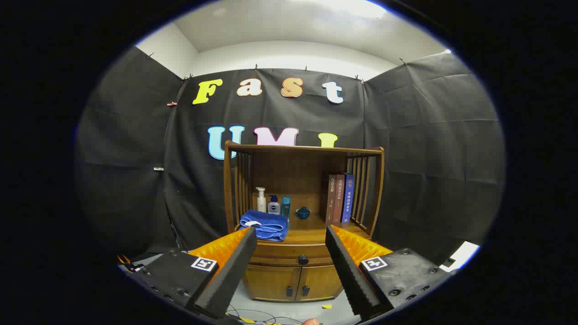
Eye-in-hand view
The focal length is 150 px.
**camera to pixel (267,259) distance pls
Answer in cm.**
45 cm

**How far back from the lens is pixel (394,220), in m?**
0.81 m

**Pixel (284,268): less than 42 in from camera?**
Yes

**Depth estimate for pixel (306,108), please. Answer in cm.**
118 cm

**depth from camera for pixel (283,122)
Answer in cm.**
115 cm

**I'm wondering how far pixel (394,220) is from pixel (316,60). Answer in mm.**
1909 mm

